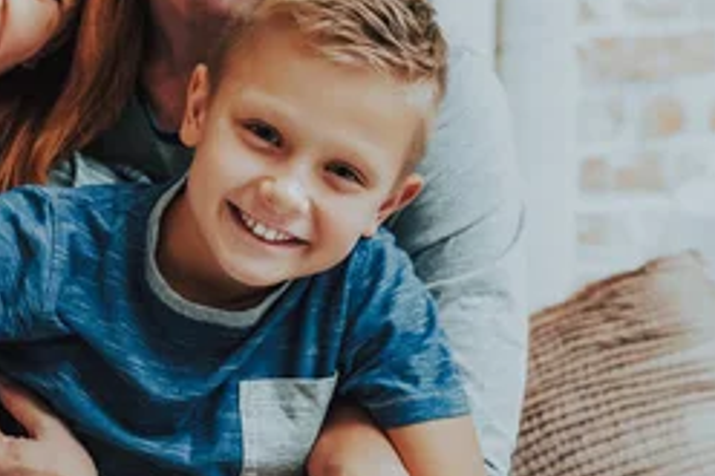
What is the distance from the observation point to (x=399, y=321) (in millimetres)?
1422

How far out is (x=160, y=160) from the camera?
1629 millimetres

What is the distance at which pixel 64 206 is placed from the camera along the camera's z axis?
1.42 m

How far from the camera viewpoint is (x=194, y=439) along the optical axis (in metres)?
1.41

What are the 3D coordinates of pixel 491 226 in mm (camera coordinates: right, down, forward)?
(120, -10, 1630)

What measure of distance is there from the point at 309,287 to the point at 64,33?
354 millimetres

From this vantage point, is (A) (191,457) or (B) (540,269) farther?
(B) (540,269)

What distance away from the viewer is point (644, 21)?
2.45 meters

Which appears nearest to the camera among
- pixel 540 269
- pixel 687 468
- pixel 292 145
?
pixel 292 145

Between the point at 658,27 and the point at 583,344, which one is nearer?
the point at 583,344

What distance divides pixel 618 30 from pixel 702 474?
2.49 ft

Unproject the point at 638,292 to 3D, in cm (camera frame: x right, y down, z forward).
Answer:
(32, 6, 206)

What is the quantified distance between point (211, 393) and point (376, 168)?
22cm

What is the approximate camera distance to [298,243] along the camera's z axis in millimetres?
1338

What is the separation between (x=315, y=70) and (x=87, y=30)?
0.31 metres

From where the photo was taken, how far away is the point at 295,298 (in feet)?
4.64

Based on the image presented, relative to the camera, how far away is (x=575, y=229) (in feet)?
8.10

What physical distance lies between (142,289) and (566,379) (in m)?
0.71

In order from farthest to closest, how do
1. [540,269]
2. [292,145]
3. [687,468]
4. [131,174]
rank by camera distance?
[540,269] → [687,468] → [131,174] → [292,145]

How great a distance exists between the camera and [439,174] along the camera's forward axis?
161 centimetres

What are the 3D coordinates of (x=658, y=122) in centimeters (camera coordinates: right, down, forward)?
(41, -16, 250)

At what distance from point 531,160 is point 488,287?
0.74 meters
